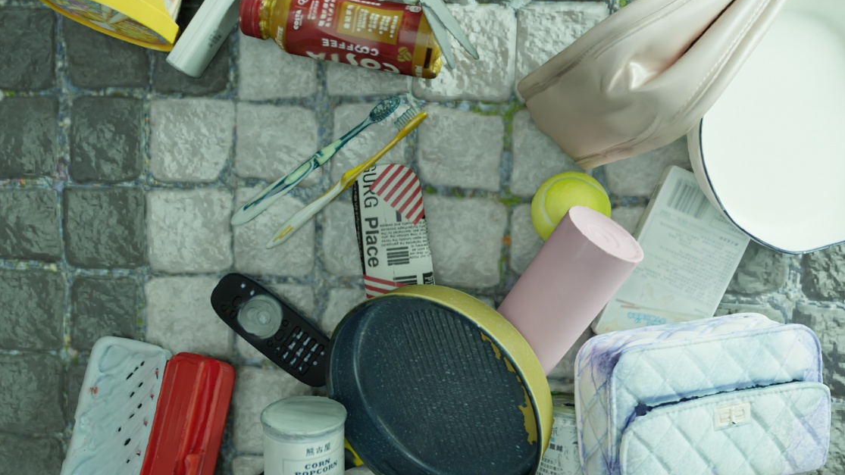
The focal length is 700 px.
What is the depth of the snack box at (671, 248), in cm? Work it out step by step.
Opposite edges: (679, 167), (599, 334)
Physical span parallel to the image plane ≈ 15.8 cm
Apparent span = √((679 - 599)² + (334 - 167)²) = 185 px
Distance = focal length · physical span / apparent span = 700 · 15.8 / 185 = 59.8 cm
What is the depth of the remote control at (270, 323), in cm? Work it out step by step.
Opposite edges: (212, 292), (326, 380)
Physical span parallel to the image plane ≈ 13.2 cm
Apparent span = √((326 - 212)² + (380 - 292)²) = 144 px
Distance = focal length · physical span / apparent span = 700 · 13.2 / 144 = 64.2 cm
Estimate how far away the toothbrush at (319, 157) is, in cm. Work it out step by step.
Opposite edges: (232, 223), (401, 97)
Physical span parallel to the image plane ≈ 19.0 cm
Apparent span = √((401 - 232)² + (223 - 97)²) = 211 px
Distance = focal length · physical span / apparent span = 700 · 19.0 / 211 = 63.0 cm
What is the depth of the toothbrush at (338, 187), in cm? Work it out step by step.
Opposite edges: (268, 248), (420, 111)
Physical span parallel to the image plane ≈ 18.5 cm
Apparent span = √((420 - 268)² + (248 - 111)²) = 205 px
Distance = focal length · physical span / apparent span = 700 · 18.5 / 205 = 63.2 cm
